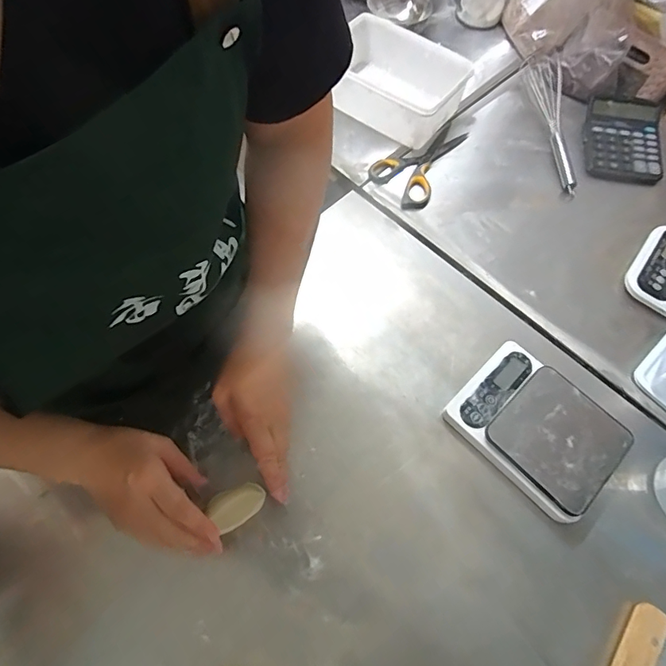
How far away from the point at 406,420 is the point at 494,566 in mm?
173

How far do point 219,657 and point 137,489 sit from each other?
440mm

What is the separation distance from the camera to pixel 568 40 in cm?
80.9

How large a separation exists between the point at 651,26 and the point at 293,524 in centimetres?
91.4

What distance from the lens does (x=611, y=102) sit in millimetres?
737

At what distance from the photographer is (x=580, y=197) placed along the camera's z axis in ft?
2.283

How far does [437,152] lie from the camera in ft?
2.355

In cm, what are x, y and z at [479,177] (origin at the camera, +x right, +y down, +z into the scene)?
(23.2, -24.6, 70.5)

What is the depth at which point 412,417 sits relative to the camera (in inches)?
20.77

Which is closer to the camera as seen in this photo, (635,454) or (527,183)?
(635,454)

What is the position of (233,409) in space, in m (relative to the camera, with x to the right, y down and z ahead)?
(-0.096, 0.074, 0.427)

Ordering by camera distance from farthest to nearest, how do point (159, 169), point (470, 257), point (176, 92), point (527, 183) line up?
point (527, 183) > point (470, 257) > point (159, 169) > point (176, 92)

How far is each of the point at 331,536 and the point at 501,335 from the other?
0.319 m

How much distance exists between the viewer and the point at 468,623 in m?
0.443

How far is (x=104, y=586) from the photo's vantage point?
26.45 inches

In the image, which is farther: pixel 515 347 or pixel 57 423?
pixel 515 347

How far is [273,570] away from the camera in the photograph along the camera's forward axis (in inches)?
17.74

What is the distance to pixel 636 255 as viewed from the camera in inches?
25.14

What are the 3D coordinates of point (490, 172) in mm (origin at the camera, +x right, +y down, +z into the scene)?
(251, -254, 708)

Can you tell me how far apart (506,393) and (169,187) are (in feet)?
1.419

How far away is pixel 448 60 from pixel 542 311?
0.425 m

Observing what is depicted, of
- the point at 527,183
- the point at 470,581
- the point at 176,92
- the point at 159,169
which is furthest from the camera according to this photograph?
the point at 527,183

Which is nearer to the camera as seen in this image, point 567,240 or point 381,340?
point 381,340
